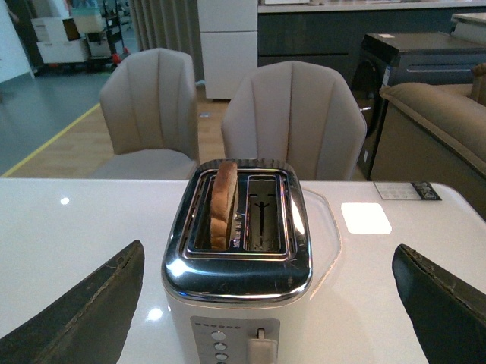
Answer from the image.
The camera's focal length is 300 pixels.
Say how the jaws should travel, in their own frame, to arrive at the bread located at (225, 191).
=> 1.1 in to the left, 4.3 in down, 8.6 in forward
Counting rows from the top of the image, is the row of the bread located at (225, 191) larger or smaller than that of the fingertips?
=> smaller
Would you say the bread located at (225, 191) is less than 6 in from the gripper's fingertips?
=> no
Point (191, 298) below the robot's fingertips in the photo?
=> yes
